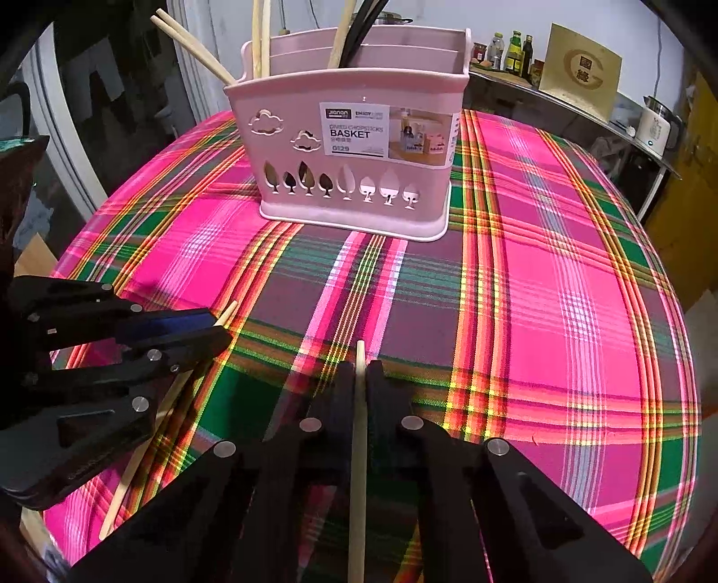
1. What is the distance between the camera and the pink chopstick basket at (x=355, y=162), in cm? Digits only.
14.9
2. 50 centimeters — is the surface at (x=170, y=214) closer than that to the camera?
Yes.
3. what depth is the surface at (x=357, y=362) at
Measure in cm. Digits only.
12.0
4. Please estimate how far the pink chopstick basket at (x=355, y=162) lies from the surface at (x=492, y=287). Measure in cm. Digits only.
11.0
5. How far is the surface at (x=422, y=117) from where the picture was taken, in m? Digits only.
0.114
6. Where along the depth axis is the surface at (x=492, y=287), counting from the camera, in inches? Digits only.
6.0
